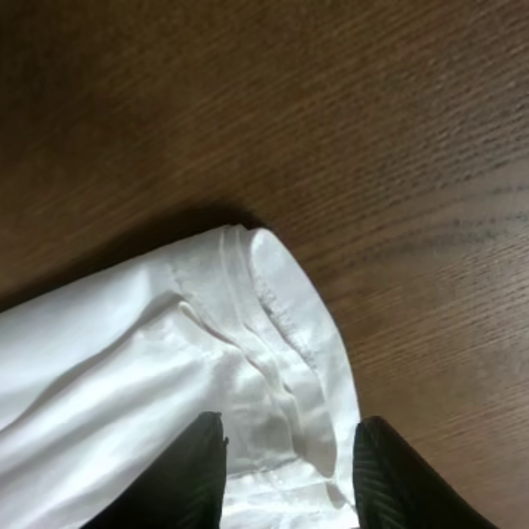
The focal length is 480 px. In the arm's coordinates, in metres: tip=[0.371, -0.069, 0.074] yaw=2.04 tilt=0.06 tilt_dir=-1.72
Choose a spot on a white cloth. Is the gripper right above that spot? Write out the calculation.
White cloth: pixel (0, 431)
Spot straight below the gripper: (300, 279)
Offset right in the picture ≈ -0.122 m
Offset up in the picture ≈ -0.071 m
Picture right, in the arm's axes = (cos(yaw), sin(yaw)) = (cos(2.04), sin(2.04)) = (-0.452, 0.892)
Picture up, in the arm's axes = (-sin(yaw), cos(yaw)) = (-0.892, -0.452)
Move = offset right × picture right + offset up × picture up = -0.122 × (-0.452, 0.892) + (-0.071) × (-0.892, -0.452) = (0.118, -0.077) m
Target = tip + move = (0.371, -0.069) + (0.118, -0.077) = (0.489, -0.146) m
Distance to move = √(0.118² + (-0.077)²) = 0.141 m
Lined up (within 0.02 m)? 0.141 ≥ 0.02, so no
